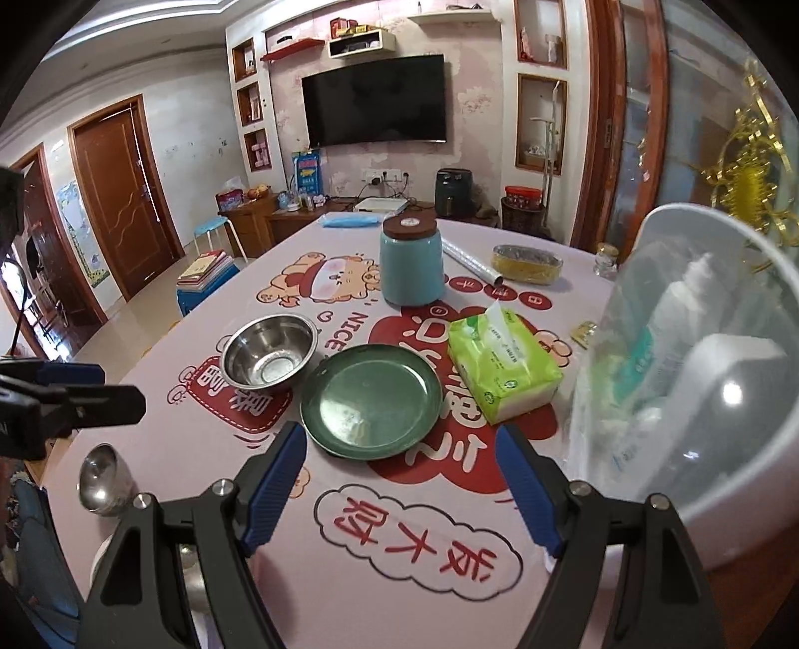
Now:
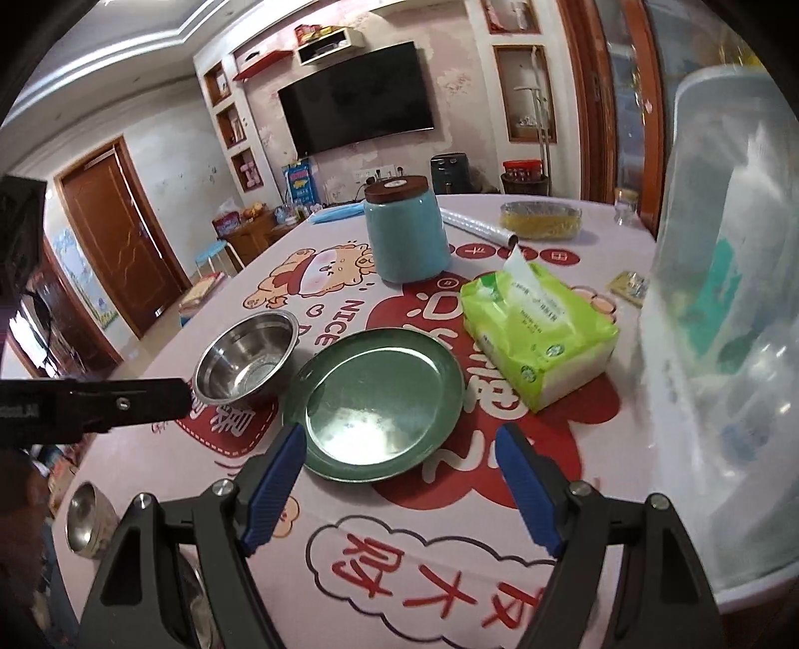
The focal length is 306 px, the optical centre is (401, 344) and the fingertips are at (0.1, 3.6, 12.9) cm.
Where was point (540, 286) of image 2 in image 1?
[509, 334]
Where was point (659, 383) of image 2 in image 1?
[578, 419]
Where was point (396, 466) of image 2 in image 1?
[387, 451]
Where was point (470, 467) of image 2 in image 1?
[440, 458]
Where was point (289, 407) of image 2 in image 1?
[305, 398]
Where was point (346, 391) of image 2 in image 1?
[351, 390]
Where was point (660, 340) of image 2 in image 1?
[583, 391]
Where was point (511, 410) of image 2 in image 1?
[474, 420]
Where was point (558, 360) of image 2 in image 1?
[512, 391]
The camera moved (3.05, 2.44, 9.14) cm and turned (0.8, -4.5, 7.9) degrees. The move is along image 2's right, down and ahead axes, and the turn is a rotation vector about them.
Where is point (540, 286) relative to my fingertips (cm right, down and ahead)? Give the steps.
Match in image 1: (509, 334)
Lens distortion: too large to triangulate
Estimated depth ≈ 23.9 cm
Right of the camera ≈ 11.8 cm
Down from the camera ≈ -4.9 cm
From the fingertips = (right, down, depth) − fingertips = (11.8, -4.9, 23.9) − (0.1, 3.6, 12.9) = (11.7, -8.5, 11.0) cm
Is that point where the fingertips would close? no
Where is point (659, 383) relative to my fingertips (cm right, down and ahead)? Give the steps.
Match in image 1: (578, 419)
Lens distortion: too large to triangulate
Estimated depth ≈ 13.3 cm
Right of the camera ≈ 15.5 cm
Down from the camera ≈ 2.4 cm
From the fingertips = (right, down, depth) − fingertips = (15.5, 2.4, 13.3) − (0.1, 3.6, 12.9) = (15.4, -1.2, 0.4) cm
Is that point where the fingertips would close? no
